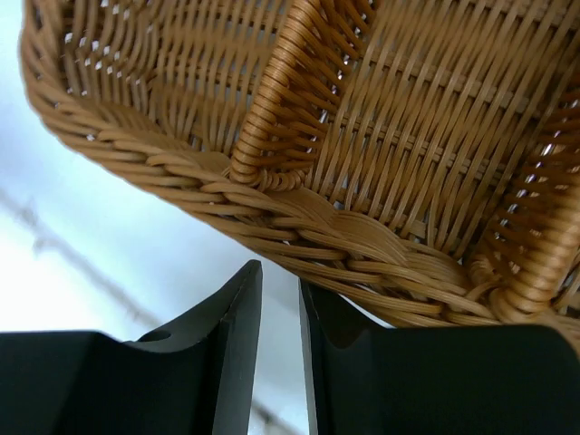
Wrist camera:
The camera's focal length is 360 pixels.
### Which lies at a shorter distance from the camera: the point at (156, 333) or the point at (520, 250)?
the point at (156, 333)

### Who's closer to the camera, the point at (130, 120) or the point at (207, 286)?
the point at (130, 120)

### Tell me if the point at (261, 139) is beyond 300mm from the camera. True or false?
false

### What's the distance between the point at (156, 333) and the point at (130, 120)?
98mm

